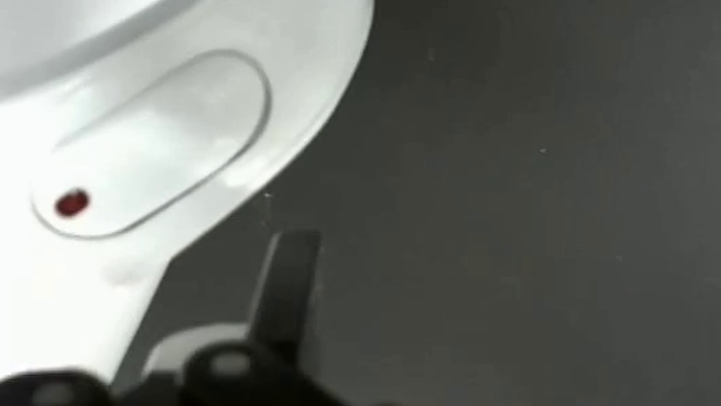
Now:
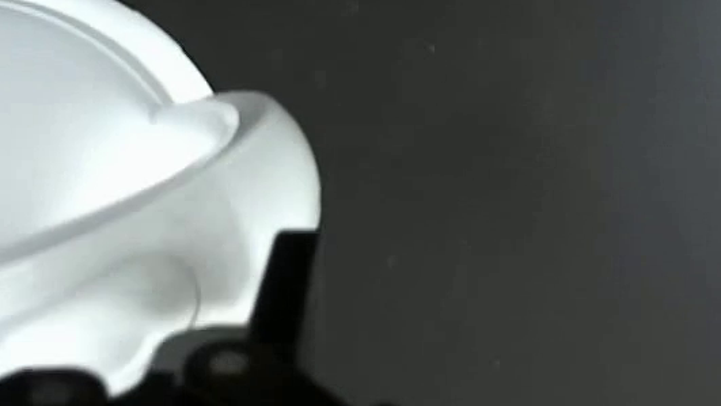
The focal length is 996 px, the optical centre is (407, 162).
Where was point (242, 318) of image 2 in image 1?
[308, 121]
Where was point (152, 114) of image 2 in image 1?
out of view
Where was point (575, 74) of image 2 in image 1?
out of view
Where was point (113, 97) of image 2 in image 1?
out of view
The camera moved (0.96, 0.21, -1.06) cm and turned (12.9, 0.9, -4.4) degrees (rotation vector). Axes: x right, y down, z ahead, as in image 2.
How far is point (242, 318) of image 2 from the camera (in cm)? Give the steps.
Match in image 1: (308, 121)
Lens distortion: small
With the camera's turn undone = (308, 121) rotated by (-12.9, -0.9, 4.4) degrees = (285, 339)
Parallax in x = 285 − 242 = 43 px
Pixels from centre = 285 − 407 = -122 px
Depth = (focal length × move right − pixels from centre × move ahead) / parallax = (996 × 0.96 − (-122) × (-1.06)) / 43 = (956.16 − 129.32) / 43 = 826.84 / 43 = 19.2 cm
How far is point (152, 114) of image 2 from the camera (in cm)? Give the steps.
Match in image 1: out of view, so can't triangulate
Depth by eye ≈ 27.3 cm
